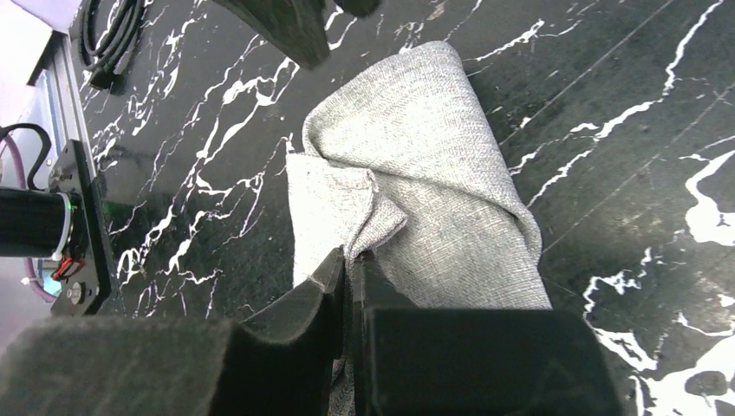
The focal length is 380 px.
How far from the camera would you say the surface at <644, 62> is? 123 millimeters.
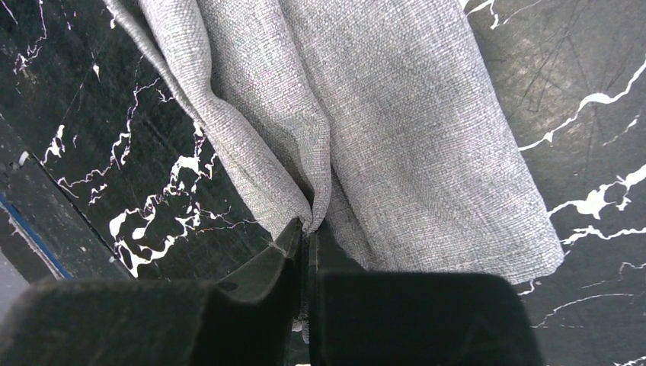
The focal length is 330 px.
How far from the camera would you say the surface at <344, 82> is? 127 millimeters.
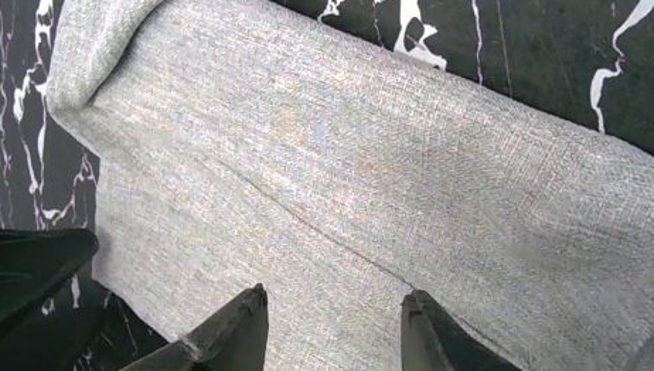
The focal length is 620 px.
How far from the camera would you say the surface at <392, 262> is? 201 millimeters.
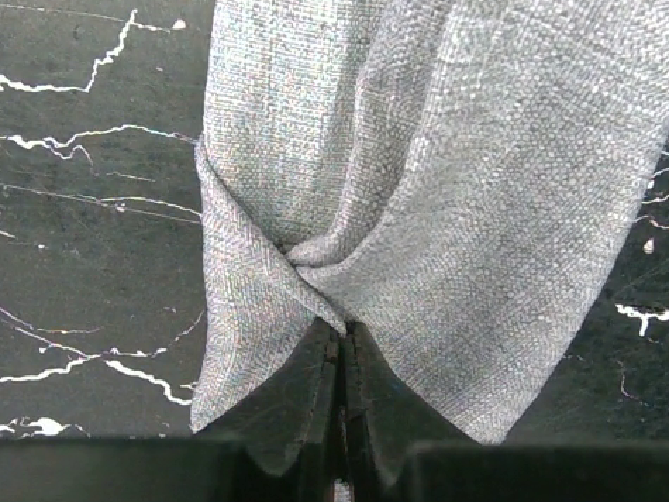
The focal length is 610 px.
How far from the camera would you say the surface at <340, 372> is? 118 millimeters.
